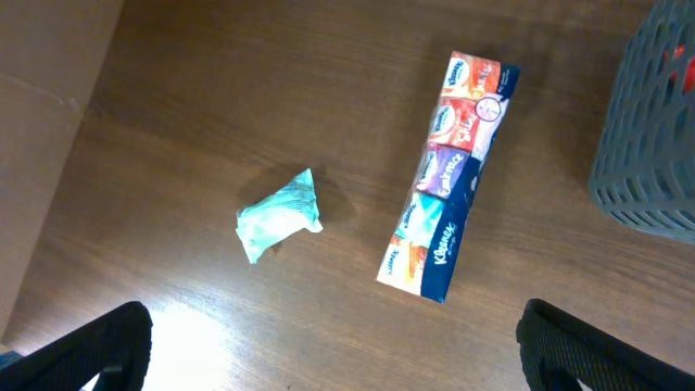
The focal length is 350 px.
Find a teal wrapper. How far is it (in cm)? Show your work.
Location: (286, 213)
Opposite edges: (239, 237), (315, 199)
Size in the image = √((315 - 239)² + (237 - 199)²) = 85 px
Physical size ≈ 10.7 cm
Depth = focal length · physical size / size in the image = 350 · 10.7 / 85 = 44.1 cm
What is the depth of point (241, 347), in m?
0.460
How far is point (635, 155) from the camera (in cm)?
27.1
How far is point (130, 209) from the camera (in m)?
0.519
